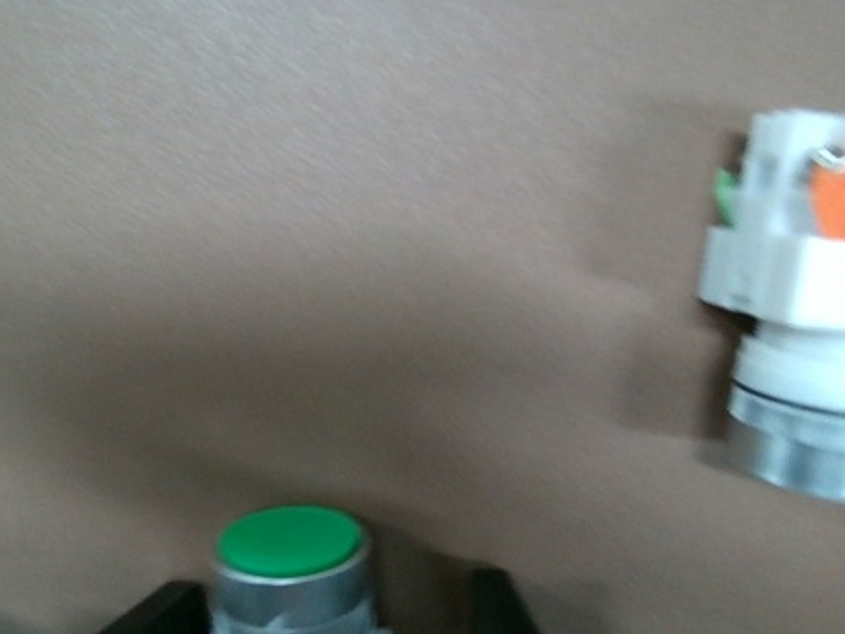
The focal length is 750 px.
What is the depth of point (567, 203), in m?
0.136
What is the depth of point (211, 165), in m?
0.129
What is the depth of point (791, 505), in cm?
15.2
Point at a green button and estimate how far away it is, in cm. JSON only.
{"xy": [283, 540], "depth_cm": 12.8}
